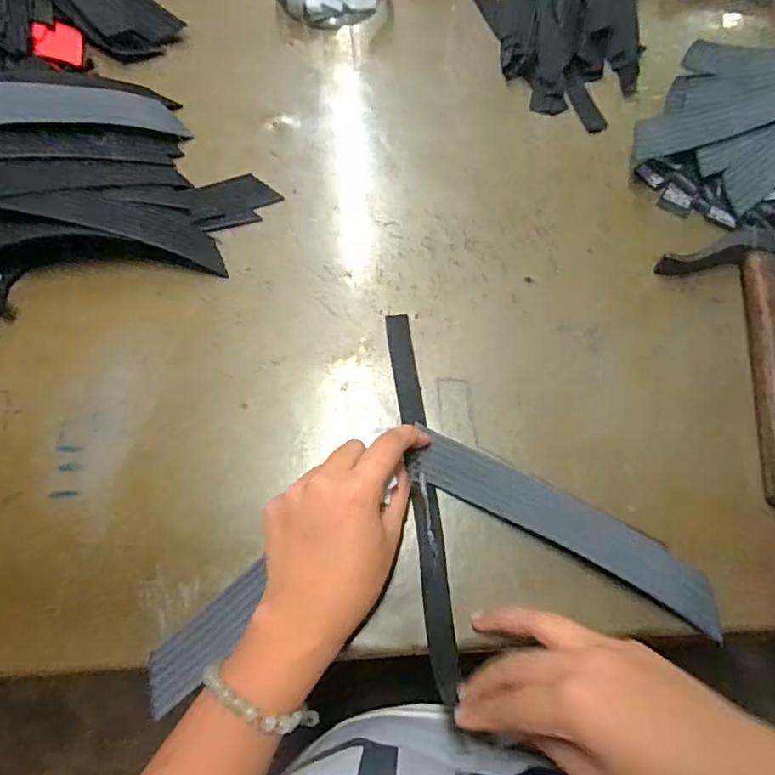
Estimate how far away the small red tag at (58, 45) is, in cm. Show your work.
Opposite edges: (31, 46), (85, 46)
Real span: about 4.4 cm
Span in pixels = 85 - 31 = 54 px
Focal length: about 590 px
Depth = focal length * real span / span in pixels = 590 * 4.4 / 54 = 48.1 cm
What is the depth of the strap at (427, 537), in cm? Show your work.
Opposite edges: (399, 314), (450, 713)
Real span: about 25.7 cm
Span in pixels = sqrt((450 - 399)^2 + (713 - 314)^2) = 402 px
Depth = focal length * real span / span in pixels = 590 * 25.7 / 402 = 37.7 cm
